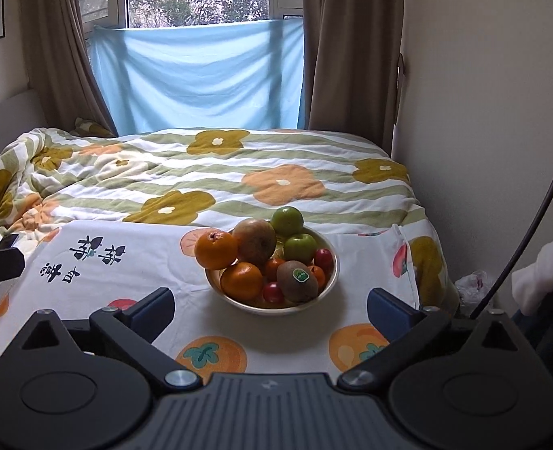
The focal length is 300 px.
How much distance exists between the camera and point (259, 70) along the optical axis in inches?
61.34

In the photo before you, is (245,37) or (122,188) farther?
(245,37)

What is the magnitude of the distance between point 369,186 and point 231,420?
1061mm

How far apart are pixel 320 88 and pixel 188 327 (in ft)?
4.634

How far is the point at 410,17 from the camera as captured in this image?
1.097 metres

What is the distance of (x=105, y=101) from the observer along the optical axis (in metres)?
1.587

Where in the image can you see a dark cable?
[522, 246]

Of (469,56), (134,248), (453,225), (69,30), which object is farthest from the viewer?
(69,30)

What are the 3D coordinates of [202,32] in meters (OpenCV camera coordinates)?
(-0.408, -1.075, 1.407)

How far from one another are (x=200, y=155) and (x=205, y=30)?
31.52 inches

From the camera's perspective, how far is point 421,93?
1159 mm

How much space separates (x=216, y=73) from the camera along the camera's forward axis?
1552 mm

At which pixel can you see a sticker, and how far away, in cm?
(300,276), 38.7 cm

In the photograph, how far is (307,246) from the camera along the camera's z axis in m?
0.454

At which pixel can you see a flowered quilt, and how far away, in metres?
(224, 173), 1.114 metres

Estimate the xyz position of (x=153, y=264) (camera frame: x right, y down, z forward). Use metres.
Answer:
(-0.208, 0.067, 0.479)

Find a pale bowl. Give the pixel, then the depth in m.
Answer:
(332, 270), 0.444 m

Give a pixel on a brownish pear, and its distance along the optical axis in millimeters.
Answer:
(255, 241), 442 millimeters

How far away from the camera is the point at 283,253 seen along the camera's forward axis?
46.8cm

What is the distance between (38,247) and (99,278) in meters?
0.189

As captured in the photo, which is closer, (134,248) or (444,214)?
(134,248)

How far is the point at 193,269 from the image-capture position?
474mm
